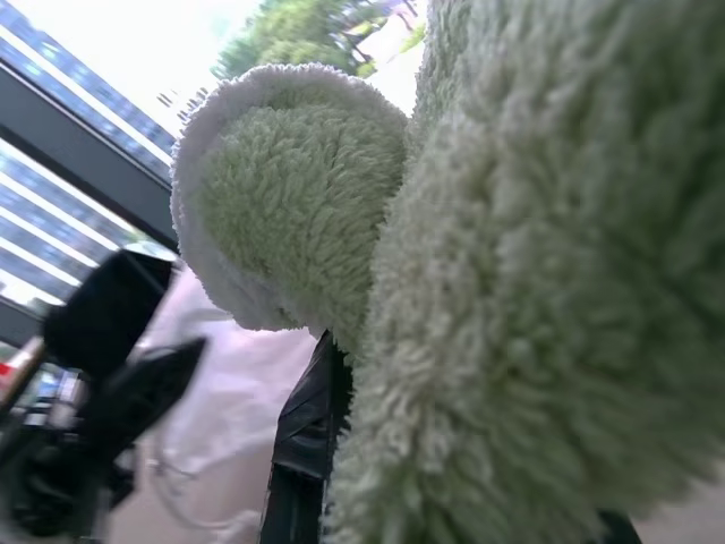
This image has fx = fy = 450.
Query: is the surface at column 437, row 49 closer than 100 millimetres to the camera
Result: yep
Query: is the surface at column 312, row 483 closer than 40 millimetres to the camera
Result: nope
Query: is the surface at column 611, row 28 closer than 80 millimetres to the camera
Result: yep
Query: is the surface at column 342, row 375 closer than 30 millimetres to the camera
Result: nope
Query: is the surface at column 444, row 169 closer than 96 millimetres to the camera
Result: yep
